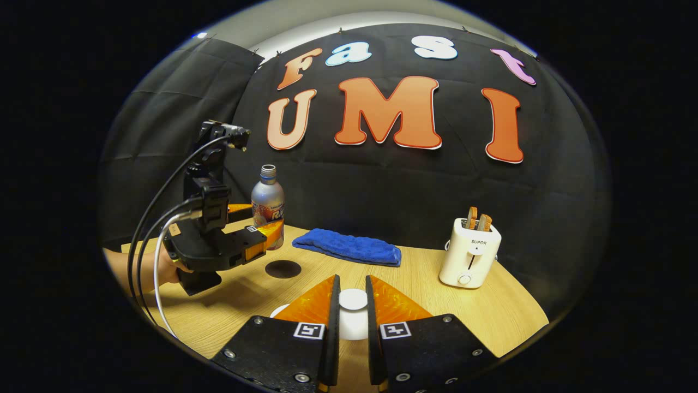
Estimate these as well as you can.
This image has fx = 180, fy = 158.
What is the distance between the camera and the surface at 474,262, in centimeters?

28.5

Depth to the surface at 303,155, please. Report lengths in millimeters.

681

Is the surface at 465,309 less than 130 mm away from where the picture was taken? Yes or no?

no

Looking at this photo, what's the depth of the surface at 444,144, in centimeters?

44.8

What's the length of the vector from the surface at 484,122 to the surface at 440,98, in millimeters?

166

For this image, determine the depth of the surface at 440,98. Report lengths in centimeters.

41.3

